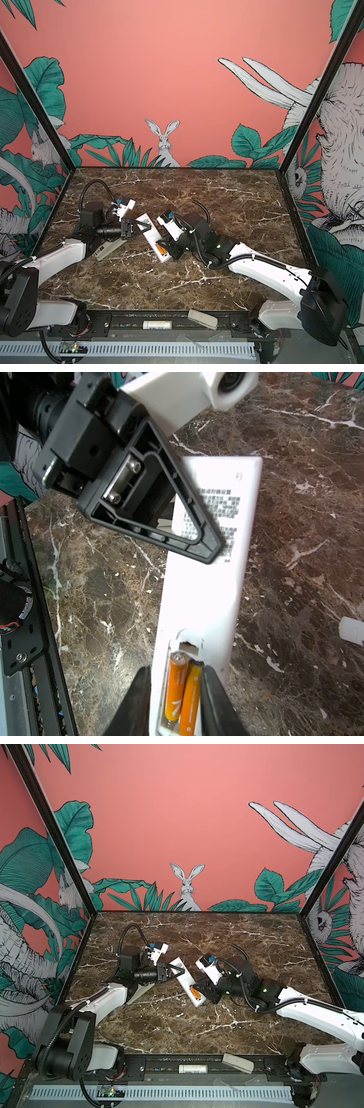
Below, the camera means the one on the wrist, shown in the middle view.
### How far must I push the gripper forward so the fingertips line up with the remote control at (202, 599), in inches?
1.5

### what correction lines the end effector up with the remote control at (202, 599)? horizontal and vertical
(Unit: inches) Count left and up as positive.
-0.7, 0.5

